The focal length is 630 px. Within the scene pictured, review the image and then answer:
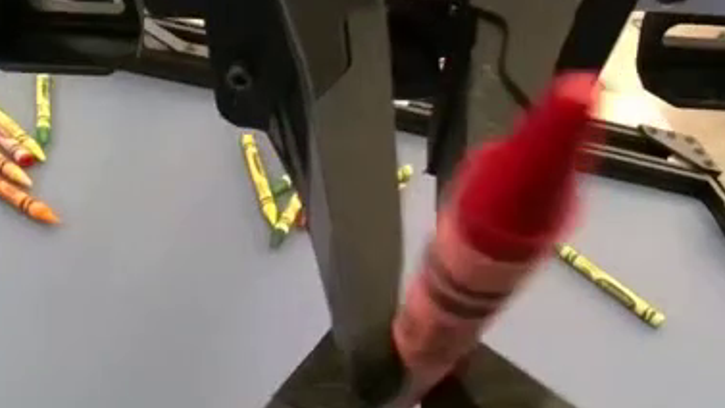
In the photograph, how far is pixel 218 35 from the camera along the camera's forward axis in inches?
4.50

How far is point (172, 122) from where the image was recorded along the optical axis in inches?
17.78

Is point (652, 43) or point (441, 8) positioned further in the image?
point (652, 43)

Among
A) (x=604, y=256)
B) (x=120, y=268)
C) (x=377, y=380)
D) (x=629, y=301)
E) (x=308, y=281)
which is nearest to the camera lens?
(x=377, y=380)

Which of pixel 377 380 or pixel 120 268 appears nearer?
pixel 377 380

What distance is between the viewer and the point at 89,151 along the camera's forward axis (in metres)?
0.399

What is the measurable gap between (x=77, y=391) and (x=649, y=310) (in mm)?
350

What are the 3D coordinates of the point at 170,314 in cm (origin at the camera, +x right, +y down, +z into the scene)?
(-9.9, 5.7, 31.2)

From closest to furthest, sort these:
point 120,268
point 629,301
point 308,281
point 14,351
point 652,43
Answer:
point 652,43, point 14,351, point 120,268, point 308,281, point 629,301

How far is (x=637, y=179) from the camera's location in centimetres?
56.5

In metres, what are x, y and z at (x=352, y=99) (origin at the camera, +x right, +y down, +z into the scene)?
(-0.002, -0.015, 0.091)

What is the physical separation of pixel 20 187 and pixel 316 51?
322mm

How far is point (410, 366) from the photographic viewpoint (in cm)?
7.8

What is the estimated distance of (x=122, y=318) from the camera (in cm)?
30.1

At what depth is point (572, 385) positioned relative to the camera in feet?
1.150

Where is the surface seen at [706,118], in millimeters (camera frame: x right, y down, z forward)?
(1760, -433, 3328)

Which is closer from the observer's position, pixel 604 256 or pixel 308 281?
pixel 308 281

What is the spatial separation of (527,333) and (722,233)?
0.869 feet

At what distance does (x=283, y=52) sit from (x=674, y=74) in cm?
9.3

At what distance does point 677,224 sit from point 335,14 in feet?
1.688

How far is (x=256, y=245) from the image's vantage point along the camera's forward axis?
1.217 ft

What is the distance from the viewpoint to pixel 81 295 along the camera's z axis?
30.6cm

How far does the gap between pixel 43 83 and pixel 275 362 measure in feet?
0.897
